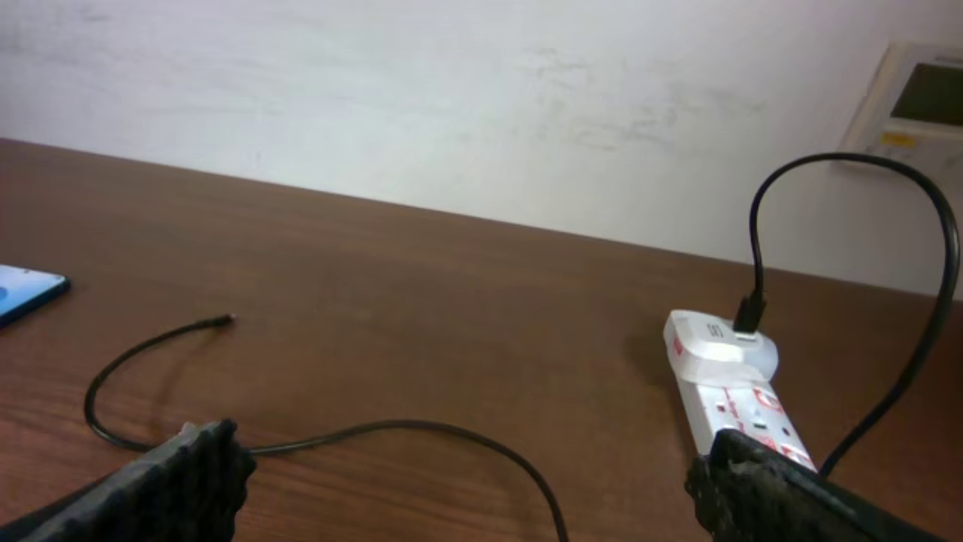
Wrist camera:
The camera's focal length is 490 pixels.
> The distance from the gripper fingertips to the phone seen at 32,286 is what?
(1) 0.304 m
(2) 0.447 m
2
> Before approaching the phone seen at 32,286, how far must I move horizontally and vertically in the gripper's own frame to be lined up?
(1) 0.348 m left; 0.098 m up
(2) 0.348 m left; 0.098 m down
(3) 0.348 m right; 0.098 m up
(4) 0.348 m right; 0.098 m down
2
